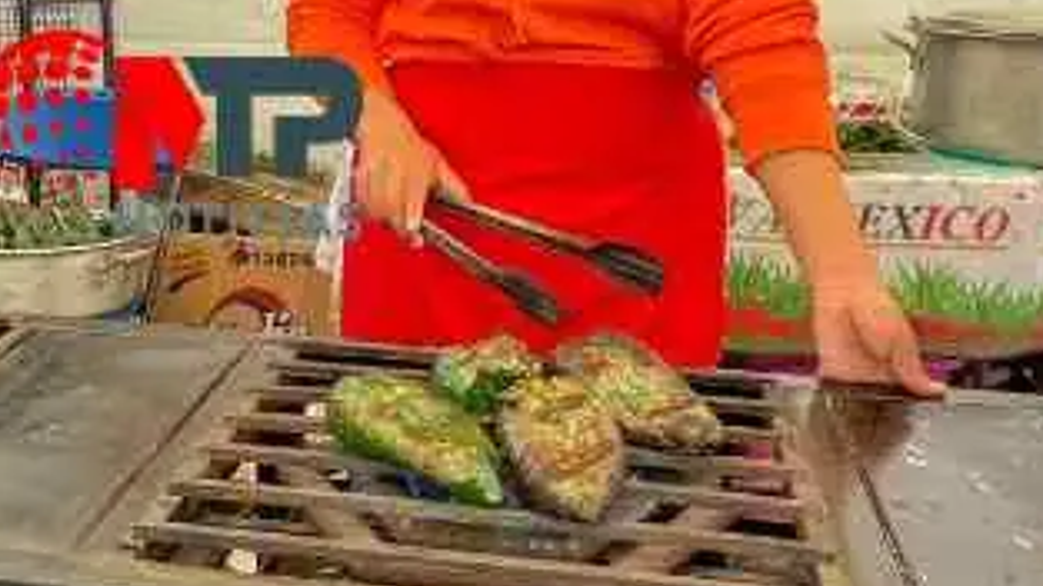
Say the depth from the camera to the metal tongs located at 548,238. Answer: 1.6m
